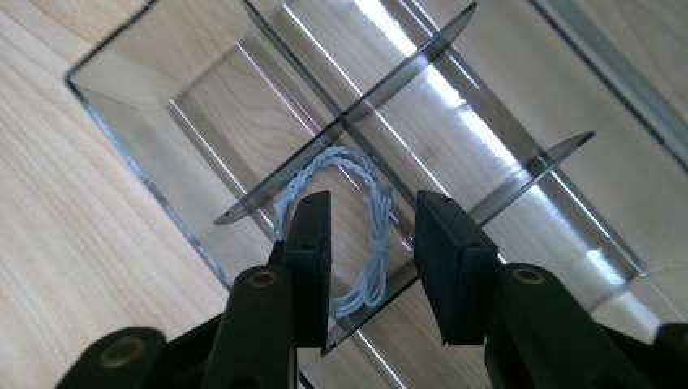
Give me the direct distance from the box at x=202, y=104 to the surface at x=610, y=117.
The direct distance between the box at x=202, y=104 and the surface at x=610, y=117 works out to 168 mm.

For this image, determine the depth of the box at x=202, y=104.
The range from the camera to the box at x=202, y=104 is 151 mm.

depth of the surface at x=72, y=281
The range from the camera to the surface at x=72, y=281 is 155 mm.

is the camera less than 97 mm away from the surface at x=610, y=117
No

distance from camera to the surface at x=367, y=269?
From where the picture was taken, the surface at x=367, y=269 is about 145 mm away.

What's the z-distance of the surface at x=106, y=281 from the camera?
The estimated depth of the surface at x=106, y=281 from the camera is 154 mm.

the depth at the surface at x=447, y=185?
The distance from the camera to the surface at x=447, y=185 comes out to 144 mm.

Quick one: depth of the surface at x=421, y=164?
The surface at x=421, y=164 sits 144 mm from the camera.

